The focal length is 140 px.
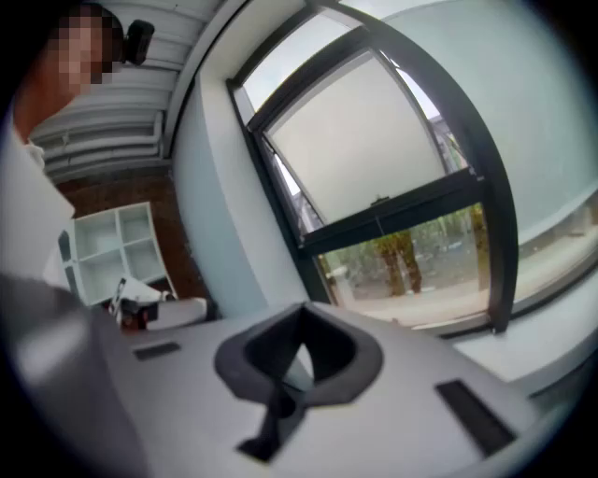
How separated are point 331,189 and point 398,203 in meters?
0.478

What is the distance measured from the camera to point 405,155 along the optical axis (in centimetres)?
56.9

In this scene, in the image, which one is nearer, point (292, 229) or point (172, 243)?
point (292, 229)

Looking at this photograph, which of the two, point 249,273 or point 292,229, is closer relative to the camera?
point 249,273

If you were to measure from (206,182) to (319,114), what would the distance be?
2.332ft

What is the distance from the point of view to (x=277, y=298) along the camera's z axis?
0.600 meters

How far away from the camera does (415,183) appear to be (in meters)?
0.613

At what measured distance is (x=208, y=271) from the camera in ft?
3.294

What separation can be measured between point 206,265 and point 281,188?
2.842 ft

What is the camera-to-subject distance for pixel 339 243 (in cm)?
61.7

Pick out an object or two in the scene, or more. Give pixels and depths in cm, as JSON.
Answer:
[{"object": "blind", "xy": [360, 144], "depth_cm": 64.5}]

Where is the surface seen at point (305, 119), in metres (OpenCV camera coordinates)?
(0.019, -0.668, 0.676)

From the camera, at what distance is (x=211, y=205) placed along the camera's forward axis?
649mm

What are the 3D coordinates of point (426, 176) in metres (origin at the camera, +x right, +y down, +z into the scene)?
(0.657, -0.306, 0.566)

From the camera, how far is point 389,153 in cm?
60.6

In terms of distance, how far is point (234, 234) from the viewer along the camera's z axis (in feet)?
1.872

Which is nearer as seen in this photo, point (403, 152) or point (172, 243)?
point (403, 152)

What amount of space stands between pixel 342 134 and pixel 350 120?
8.8cm
